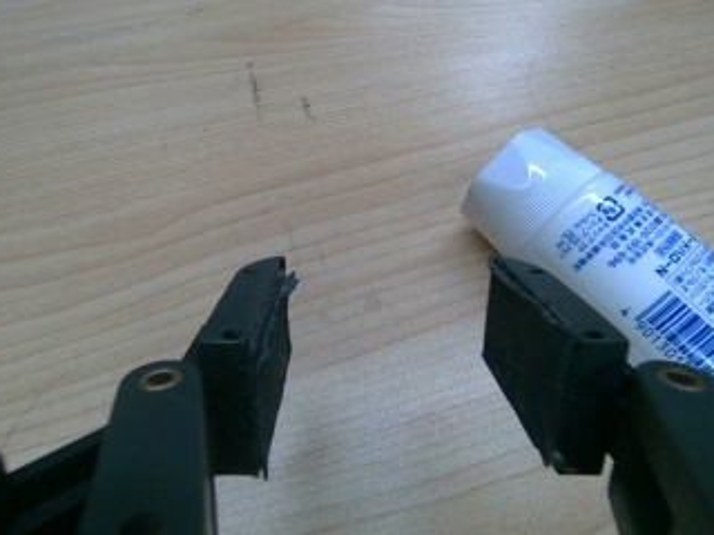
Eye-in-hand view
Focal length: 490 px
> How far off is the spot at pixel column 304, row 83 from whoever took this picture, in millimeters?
around 223mm
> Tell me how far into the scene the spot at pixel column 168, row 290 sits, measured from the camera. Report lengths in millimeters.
around 167mm
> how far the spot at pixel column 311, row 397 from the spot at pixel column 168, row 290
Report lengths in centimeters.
around 6.4cm
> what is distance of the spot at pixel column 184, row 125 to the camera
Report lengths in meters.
around 0.210m
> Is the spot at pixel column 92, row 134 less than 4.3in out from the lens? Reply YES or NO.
NO
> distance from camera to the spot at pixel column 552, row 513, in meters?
around 0.130m
